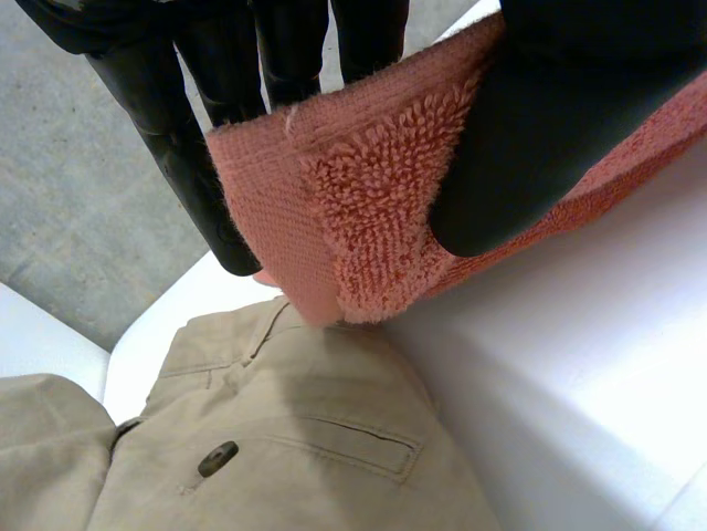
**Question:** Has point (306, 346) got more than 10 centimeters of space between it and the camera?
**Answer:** Yes

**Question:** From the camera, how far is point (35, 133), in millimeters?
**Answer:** 469

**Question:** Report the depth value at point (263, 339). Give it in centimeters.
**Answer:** 24.1

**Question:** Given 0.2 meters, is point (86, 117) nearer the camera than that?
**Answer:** No

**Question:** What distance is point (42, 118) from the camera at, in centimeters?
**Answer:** 46.8

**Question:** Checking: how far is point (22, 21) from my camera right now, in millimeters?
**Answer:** 437

